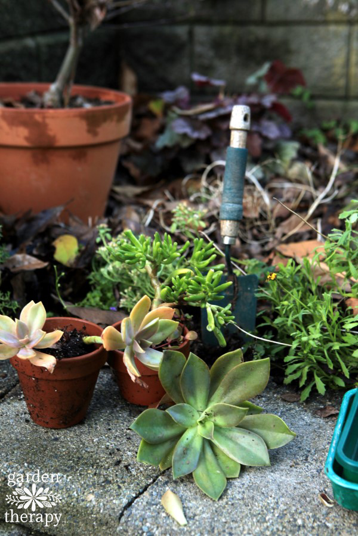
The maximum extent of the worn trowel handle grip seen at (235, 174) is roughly 0.13 m.
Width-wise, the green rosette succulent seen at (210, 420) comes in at 0.12 m.
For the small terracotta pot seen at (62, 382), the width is 0.07 m.
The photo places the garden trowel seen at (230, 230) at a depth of 0.81 m.
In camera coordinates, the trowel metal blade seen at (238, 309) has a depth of 0.83 m.
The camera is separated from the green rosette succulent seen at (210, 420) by 0.71 m.
